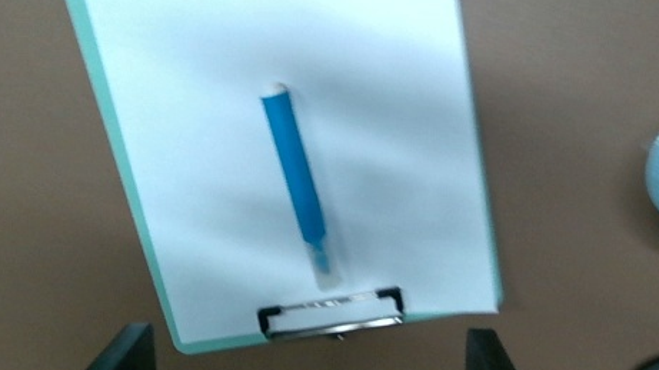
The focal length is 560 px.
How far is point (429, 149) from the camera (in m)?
0.333
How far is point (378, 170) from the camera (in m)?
0.337
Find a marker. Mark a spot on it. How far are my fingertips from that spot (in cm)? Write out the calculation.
Where the fingertips would meet: pixel (315, 343), depth: about 16.4 cm
Marker: pixel (295, 175), depth: about 32.8 cm
Ahead = object depth - fingertip depth = 32.8 - 16.4 = 16.4 cm
Right of the fingertips: about -2.3 cm
Down from the fingertips: about -4.1 cm
Straight-line distance = sqrt(ahead^2 + right^2 + down^2) = sqrt(16.4^2 + (-2.3)^2 + (-4.1)^2) = 17.1 cm
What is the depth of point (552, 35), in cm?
31.5
